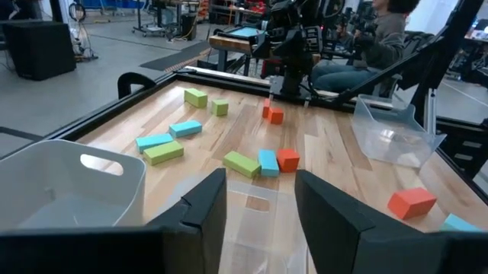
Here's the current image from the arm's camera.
(1) If a horizontal line sweeps up the photo from its bottom edge, which would it touch first, the red-orange block at (410, 204) or the green block at (238, 162)? Answer in JSON.
Solution: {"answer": "the red-orange block"}
(2) If my eyes are on the red-orange block at (410, 204) and I'm where the camera is, should I glance right or left to spot the green block at (238, 162)? Answer in JSON.
Solution: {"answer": "left"}
(3) To help someone find the red-orange block at (410, 204), should I tell them to look right of the green block at (238, 162) in the image? Answer in JSON.
Solution: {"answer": "yes"}
